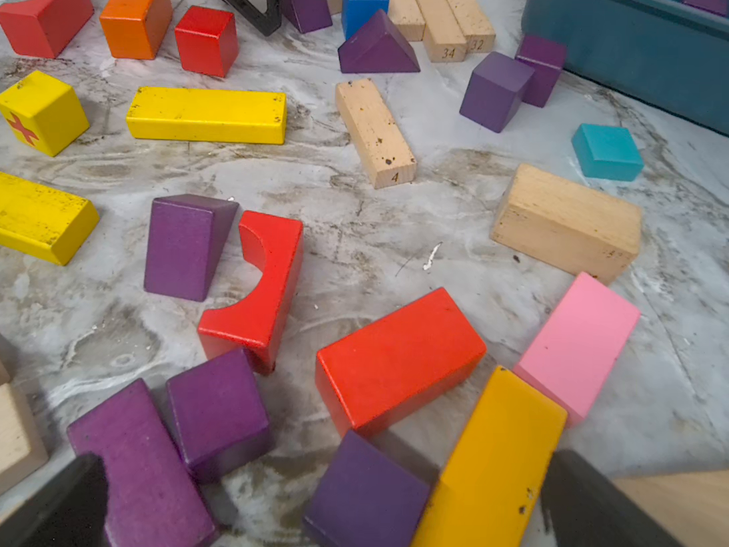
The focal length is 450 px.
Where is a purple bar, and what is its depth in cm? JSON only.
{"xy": [544, 54], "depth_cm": 28.9}
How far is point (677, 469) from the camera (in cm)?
17.4
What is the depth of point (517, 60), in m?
0.281
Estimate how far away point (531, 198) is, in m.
0.216
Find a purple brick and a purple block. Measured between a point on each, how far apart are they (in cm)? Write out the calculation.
Purple brick: pixel (366, 508), depth ≈ 13.4 cm
Purple block: pixel (161, 530), depth ≈ 14.2 cm
Gap in the image plane ≈ 6.5 cm
Depth gap = 14.2 − 13.4 = 0.8 cm
Straight-line distance = √(gap in the image plane² + depth gap²) = √(6.5² + 0.8²) = 6.5 cm
